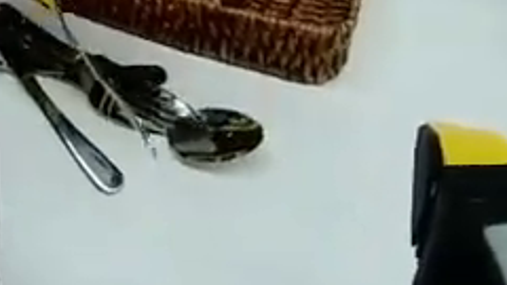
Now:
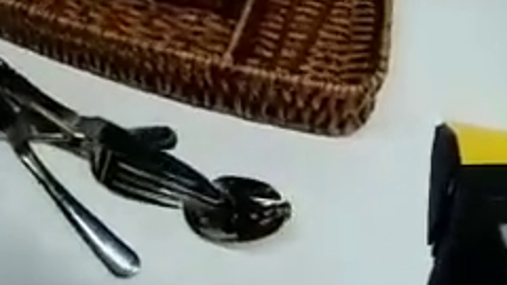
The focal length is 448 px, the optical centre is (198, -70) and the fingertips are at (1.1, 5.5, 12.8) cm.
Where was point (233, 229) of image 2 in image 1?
[212, 147]
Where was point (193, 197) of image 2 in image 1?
[177, 124]
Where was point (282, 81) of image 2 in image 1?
[261, 21]
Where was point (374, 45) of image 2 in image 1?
[349, 3]
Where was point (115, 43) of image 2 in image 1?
out of view
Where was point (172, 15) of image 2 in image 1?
out of view
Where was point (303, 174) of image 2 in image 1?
[279, 112]
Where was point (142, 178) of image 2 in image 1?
[132, 107]
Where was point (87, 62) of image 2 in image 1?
[92, 9]
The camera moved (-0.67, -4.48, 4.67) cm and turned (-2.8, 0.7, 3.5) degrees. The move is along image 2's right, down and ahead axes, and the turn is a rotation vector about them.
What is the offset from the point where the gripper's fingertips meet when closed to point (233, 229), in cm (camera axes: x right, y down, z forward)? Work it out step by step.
Same point in image 1: (212, 147)
Lens distortion: too large to triangulate
Estimated depth ≈ 19.8 cm
Right of the camera ≈ 1.9 cm
Down from the camera ≈ 15.9 cm
Offset = (right, down, depth) - fingertips = (1.9, 15.9, 19.8) - (1.1, 5.5, 12.8) = (0.8, 10.4, 7.0) cm
If I closed now, would that point be between the fingertips? no
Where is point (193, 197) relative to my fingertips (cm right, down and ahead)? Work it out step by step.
Same point in image 1: (177, 124)
Lens distortion: too large to triangulate
Estimated depth ≈ 22.8 cm
Right of the camera ≈ -0.3 cm
Down from the camera ≈ 15.6 cm
Offset = (right, down, depth) - fingertips = (-0.3, 15.6, 22.8) - (1.1, 5.5, 12.8) = (-1.4, 10.1, 10.0) cm
If I closed now, would that point be between the fingertips? no
